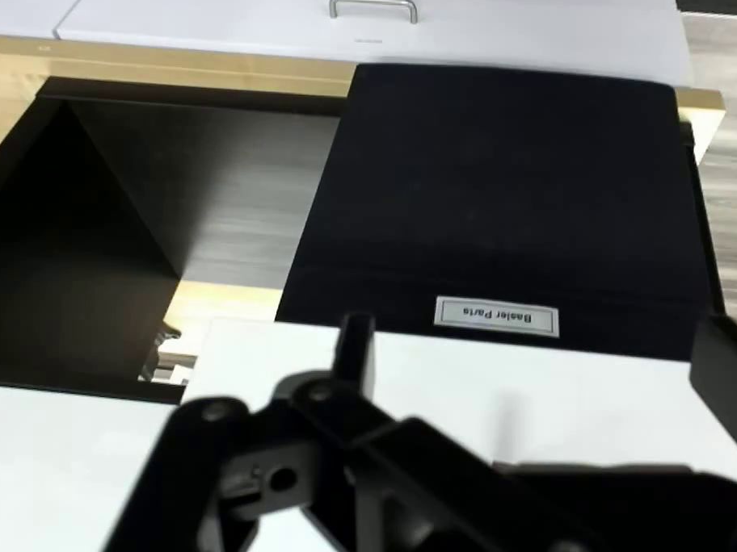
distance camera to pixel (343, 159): 53 centimeters
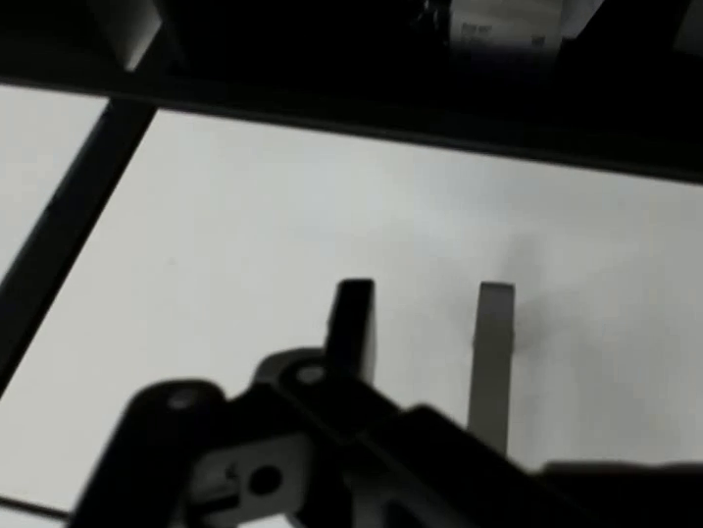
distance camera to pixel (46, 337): 28 centimeters
